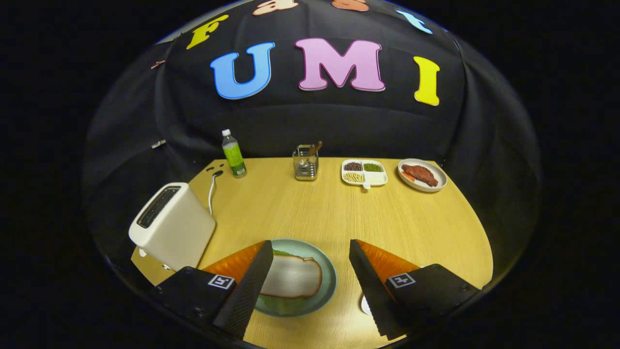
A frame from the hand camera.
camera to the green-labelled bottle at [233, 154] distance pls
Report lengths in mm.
roughly 536 millimetres

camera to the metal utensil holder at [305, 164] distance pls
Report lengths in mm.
roughly 509 millimetres

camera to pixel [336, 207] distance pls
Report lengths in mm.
roughly 423 millimetres

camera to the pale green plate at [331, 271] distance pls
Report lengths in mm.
roughly 249 millimetres

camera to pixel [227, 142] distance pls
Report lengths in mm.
roughly 510 millimetres

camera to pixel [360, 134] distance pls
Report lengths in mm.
roughly 634 millimetres

